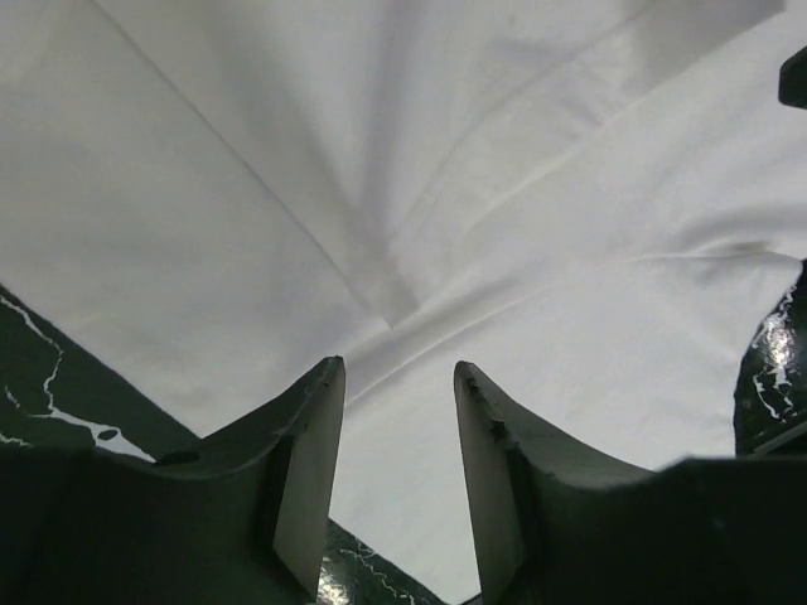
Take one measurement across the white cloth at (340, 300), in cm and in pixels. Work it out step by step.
Real span ≈ 31.6 cm
Endpoints: (25, 300), (776, 300)
Apparent span = 776 − 25 = 751 px
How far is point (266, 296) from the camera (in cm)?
17.7
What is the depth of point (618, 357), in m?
0.229
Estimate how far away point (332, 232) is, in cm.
17.2
